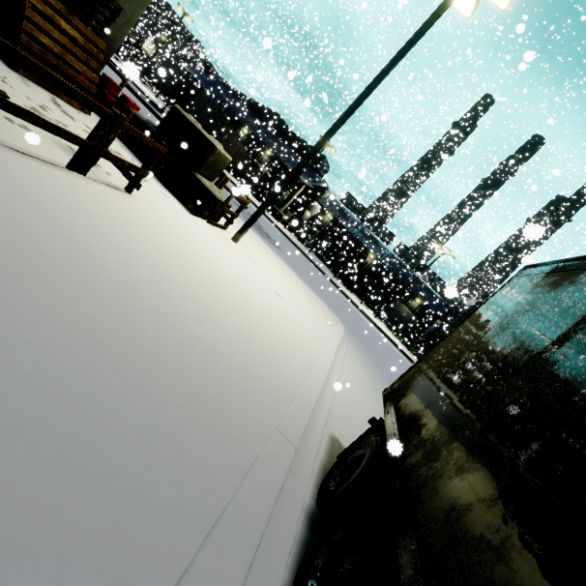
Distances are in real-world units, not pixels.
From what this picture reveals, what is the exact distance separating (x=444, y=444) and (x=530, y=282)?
2.58 metres

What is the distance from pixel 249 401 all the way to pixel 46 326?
210 centimetres

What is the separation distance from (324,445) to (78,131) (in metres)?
8.38

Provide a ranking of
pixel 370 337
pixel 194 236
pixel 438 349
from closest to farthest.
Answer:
pixel 438 349 < pixel 194 236 < pixel 370 337

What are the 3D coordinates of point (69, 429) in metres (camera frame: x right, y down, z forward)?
(-1.39, 0.85, 1.95)

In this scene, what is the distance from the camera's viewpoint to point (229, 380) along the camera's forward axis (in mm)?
3679

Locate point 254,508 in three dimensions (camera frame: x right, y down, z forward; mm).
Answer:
(-302, 1714, 2486)

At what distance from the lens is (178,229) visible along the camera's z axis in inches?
258

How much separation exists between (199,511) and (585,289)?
3622 mm

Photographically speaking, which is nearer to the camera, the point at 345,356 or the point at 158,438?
the point at 158,438

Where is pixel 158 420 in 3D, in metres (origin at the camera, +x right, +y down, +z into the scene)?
(-1.08, 1.02, 2.50)

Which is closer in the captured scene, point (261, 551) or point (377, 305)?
point (261, 551)

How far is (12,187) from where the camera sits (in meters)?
3.40

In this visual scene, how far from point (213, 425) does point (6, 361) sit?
162 centimetres

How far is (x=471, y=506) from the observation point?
5.87 ft

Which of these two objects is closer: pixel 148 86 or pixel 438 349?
pixel 438 349

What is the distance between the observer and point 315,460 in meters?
4.17

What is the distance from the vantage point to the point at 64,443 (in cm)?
187

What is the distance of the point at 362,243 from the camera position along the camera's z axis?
41.7m

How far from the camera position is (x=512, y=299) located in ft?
12.7

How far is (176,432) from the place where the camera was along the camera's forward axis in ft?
8.30

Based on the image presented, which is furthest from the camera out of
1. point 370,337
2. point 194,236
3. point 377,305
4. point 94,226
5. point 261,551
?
point 377,305

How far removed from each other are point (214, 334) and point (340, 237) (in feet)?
150
